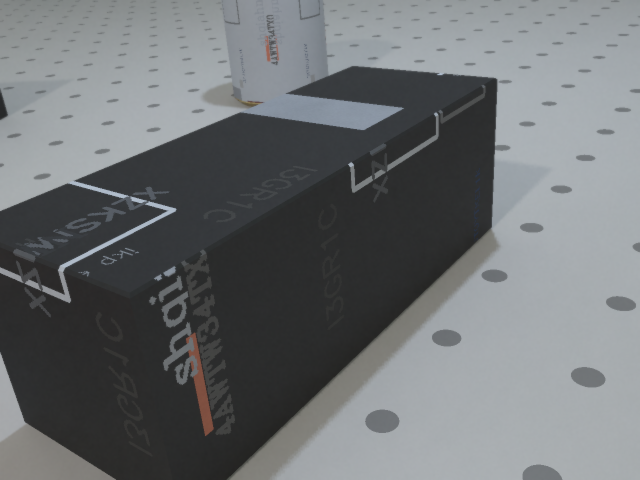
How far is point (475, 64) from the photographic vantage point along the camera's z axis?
577 millimetres

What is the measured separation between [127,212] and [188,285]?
0.037 meters

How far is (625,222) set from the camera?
0.301m

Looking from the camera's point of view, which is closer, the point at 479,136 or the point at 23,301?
the point at 23,301

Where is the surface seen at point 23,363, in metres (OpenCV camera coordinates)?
(-0.083, 0.035, 0.193)

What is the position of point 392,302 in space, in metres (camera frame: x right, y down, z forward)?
(0.025, 0.022, 0.242)

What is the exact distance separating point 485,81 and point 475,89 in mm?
12

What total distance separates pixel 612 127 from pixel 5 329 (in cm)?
35.5

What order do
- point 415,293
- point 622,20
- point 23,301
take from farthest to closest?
1. point 622,20
2. point 415,293
3. point 23,301

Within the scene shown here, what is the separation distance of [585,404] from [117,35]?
78.7 centimetres

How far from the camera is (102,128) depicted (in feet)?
1.617

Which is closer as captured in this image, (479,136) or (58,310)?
(58,310)

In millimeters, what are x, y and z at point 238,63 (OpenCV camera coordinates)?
(-59, -128, 499)

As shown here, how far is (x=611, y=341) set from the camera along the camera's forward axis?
0.743 feet

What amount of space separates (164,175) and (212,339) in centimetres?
6.1

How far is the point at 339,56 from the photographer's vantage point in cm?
64.5

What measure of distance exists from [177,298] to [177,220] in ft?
0.090

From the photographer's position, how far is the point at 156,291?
0.149 m

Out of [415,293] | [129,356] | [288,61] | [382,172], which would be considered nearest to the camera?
[129,356]

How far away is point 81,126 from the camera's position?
0.502 meters

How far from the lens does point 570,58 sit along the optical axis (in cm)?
57.0

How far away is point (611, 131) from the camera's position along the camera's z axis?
40.6cm

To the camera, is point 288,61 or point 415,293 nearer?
point 415,293
